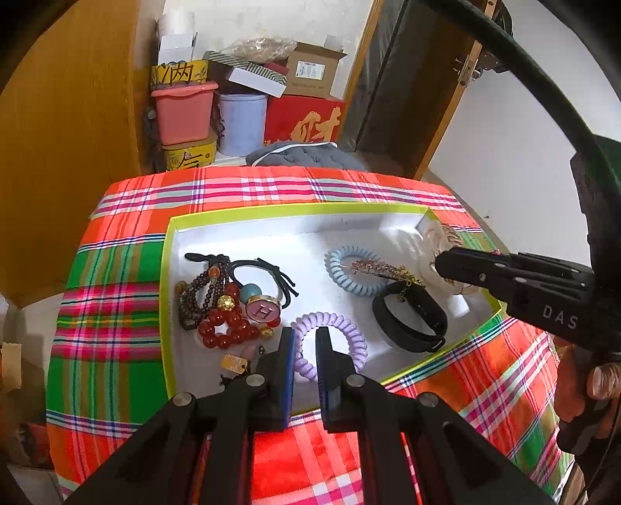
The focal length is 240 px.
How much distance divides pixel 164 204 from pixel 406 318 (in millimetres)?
261

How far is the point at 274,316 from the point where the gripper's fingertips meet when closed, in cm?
2.2

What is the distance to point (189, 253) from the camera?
17.7 cm

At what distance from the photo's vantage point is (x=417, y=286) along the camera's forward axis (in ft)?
0.62

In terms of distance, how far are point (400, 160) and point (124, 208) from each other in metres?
2.04

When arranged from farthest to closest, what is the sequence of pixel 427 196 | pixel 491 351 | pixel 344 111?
1. pixel 344 111
2. pixel 427 196
3. pixel 491 351

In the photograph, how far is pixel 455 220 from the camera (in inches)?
12.97

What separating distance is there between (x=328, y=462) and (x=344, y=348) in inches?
3.17

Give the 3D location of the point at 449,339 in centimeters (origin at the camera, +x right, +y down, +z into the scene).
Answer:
(12.7, 6.1, 18.1)

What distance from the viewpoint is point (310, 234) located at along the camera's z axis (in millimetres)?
222

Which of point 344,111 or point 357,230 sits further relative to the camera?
point 344,111

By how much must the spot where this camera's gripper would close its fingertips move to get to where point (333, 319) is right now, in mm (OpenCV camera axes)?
(19, 1, 40)

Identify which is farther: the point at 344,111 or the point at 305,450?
the point at 344,111

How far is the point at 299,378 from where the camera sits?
0.462 feet

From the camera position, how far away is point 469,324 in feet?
0.65

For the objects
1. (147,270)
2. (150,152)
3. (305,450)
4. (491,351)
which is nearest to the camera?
(305,450)

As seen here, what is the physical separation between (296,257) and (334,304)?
0.05 metres

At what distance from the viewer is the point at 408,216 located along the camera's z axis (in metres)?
0.26

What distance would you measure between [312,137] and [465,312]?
1064 millimetres

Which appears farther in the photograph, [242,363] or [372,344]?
[372,344]

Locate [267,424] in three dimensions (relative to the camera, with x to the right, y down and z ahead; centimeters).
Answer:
(-1.2, 4.6, 6.1)

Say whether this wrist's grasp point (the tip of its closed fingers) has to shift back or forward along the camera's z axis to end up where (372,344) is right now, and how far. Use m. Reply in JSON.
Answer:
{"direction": "forward", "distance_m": 0.035}

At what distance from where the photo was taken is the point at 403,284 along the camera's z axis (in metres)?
0.19

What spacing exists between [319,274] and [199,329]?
106 millimetres

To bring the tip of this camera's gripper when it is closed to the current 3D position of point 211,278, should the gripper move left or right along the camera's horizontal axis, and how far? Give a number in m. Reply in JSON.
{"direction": "left", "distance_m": 0.063}

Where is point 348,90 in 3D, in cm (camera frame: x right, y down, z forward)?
(22.0, -97.2, 99.8)

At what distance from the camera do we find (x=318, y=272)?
0.647 ft
